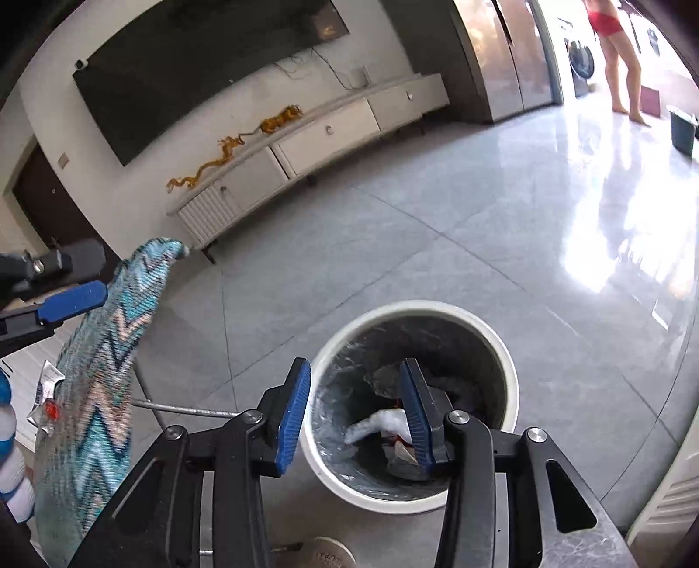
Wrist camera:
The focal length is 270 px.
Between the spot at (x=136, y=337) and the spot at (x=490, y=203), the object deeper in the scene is the spot at (x=490, y=203).
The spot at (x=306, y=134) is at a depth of 1.210 m.
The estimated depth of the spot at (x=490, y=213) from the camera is 0.782 m.
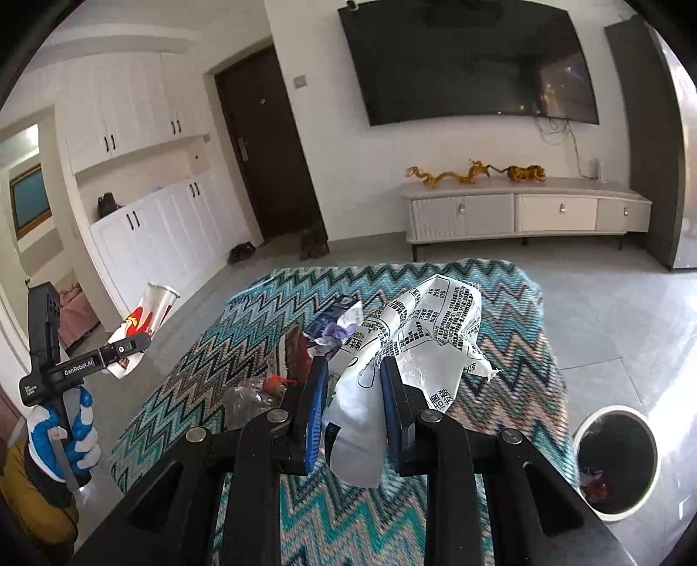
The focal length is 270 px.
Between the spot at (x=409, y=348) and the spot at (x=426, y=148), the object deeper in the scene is the spot at (x=426, y=148).
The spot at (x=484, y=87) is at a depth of 1.068 m.
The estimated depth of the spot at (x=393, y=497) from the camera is 0.192 m.
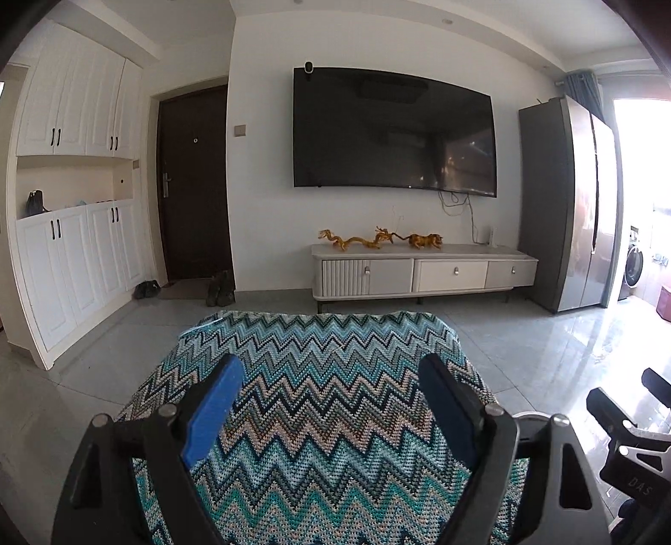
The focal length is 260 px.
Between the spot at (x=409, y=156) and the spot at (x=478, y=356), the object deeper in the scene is the spot at (x=409, y=156).
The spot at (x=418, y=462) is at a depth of 0.249 m.
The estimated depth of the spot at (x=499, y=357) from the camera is 1.157 m.
